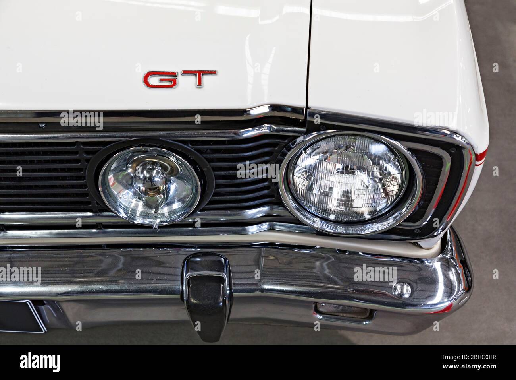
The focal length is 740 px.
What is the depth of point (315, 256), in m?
1.164
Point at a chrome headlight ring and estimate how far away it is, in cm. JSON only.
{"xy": [351, 227], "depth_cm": 112.0}
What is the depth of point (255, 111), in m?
1.022
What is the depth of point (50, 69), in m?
1.044
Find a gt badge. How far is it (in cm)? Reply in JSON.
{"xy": [173, 78], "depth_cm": 103.2}
